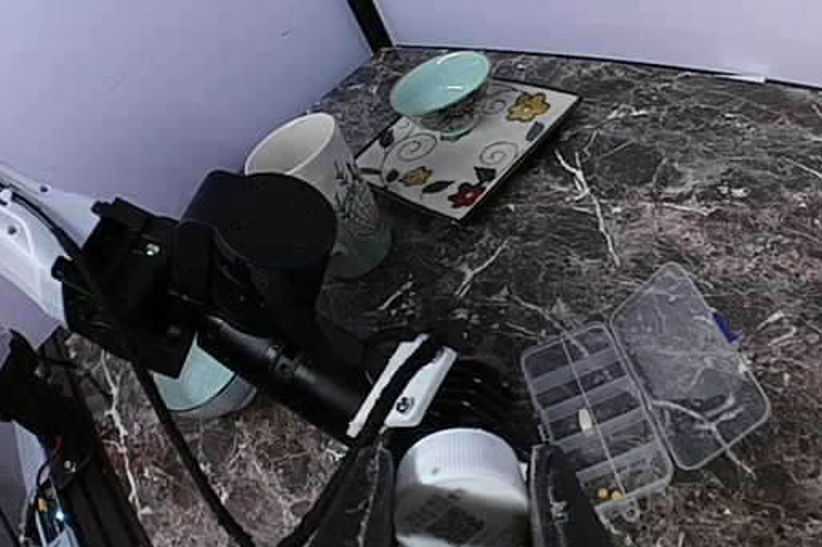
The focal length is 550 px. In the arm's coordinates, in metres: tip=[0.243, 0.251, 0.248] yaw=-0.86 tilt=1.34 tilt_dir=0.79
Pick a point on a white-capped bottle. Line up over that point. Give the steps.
White-capped bottle: pixel (461, 499)
Where the gripper would land: (460, 471)
Error right in the picture ≈ 0.004 m
Error up in the picture ≈ -0.010 m
Picture right, in the arm's axes = (cos(yaw), sin(yaw)) = (cos(-0.86), sin(-0.86)) = (0.652, -0.758)
Picture up, in the arm's axes = (-sin(yaw), cos(yaw)) = (0.758, 0.652)
Move = error right · picture right + error up · picture up = 0.004 · (0.652, -0.758) + (-0.010) · (0.758, 0.652) = (-0.005, -0.010) m
Target = tip + move = (0.243, 0.251) + (-0.005, -0.010) = (0.238, 0.241) m
Distance to move = √((-0.005)² + (-0.010)²) = 0.011 m
Lined up before the move (within 0.02 m)? 0.011 < 0.02, so yes
